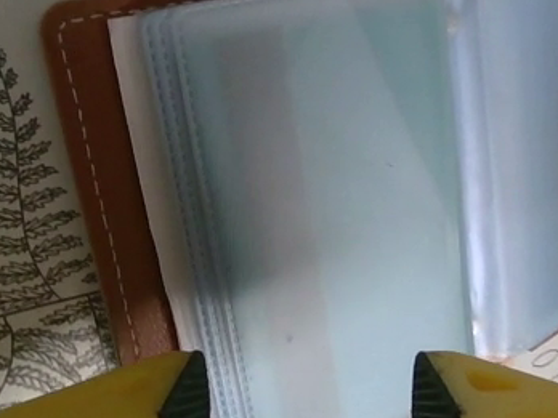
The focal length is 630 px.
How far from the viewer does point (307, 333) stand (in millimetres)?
122

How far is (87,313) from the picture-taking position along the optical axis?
4.33 inches

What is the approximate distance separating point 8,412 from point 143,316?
0.037 metres

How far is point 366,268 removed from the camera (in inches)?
4.95

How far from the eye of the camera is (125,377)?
3.31 inches

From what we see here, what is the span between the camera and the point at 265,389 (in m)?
0.121

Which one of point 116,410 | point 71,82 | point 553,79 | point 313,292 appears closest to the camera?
point 116,410

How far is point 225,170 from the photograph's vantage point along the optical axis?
106 mm

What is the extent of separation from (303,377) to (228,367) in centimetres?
1.7

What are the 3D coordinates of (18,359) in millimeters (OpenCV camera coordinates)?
(-43, 25, 106)

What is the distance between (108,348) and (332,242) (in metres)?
0.045

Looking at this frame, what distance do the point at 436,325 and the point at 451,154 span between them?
38 mm

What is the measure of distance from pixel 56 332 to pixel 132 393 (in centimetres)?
3.4

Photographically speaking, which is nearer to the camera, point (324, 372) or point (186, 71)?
point (186, 71)

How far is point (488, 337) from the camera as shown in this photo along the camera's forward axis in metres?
0.150

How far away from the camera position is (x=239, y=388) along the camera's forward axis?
0.389 feet

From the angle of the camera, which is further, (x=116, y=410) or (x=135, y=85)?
(x=135, y=85)

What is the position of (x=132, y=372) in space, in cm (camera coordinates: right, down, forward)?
(-1.9, 2.2, 8.6)

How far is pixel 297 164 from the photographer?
0.369 feet

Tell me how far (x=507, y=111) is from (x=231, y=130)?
0.068 metres

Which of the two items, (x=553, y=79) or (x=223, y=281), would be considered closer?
(x=223, y=281)

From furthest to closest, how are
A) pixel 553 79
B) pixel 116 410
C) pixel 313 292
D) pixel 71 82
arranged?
pixel 553 79 → pixel 313 292 → pixel 71 82 → pixel 116 410

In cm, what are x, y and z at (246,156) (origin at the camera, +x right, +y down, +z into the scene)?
(-0.6, -0.9, 10.7)
